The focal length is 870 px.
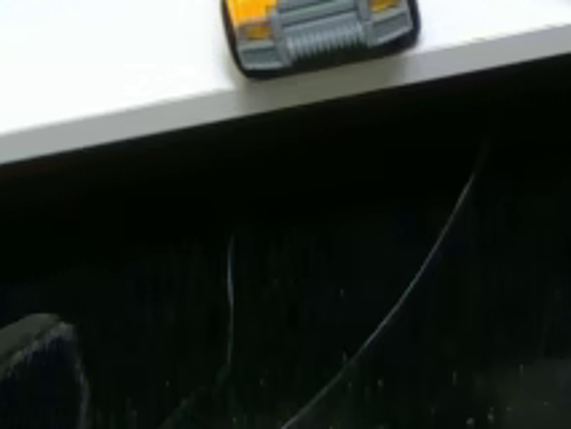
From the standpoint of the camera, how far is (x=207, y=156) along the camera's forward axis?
18.03 inches

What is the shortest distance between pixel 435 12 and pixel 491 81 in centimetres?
13.6

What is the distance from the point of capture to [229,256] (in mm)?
389

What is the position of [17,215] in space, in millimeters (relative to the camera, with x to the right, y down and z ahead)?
(-128, -1, 461)

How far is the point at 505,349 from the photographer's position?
30.4 centimetres

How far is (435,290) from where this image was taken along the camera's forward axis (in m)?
0.336

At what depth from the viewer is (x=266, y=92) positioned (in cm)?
30.3

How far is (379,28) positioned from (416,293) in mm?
117

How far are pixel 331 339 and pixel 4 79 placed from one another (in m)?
0.161

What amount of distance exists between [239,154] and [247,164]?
13 millimetres

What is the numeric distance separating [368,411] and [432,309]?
50 millimetres

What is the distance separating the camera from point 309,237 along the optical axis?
1.259 feet

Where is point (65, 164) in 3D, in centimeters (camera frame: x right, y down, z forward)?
(-11.2, -2.8, 48.6)

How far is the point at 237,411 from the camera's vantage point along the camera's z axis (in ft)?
1.047

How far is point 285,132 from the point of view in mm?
458

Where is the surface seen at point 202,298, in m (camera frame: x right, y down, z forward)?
(-0.031, 0.033, 0.373)

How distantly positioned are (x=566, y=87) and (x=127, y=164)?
0.752 ft

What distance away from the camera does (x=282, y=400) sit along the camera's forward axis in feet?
1.038
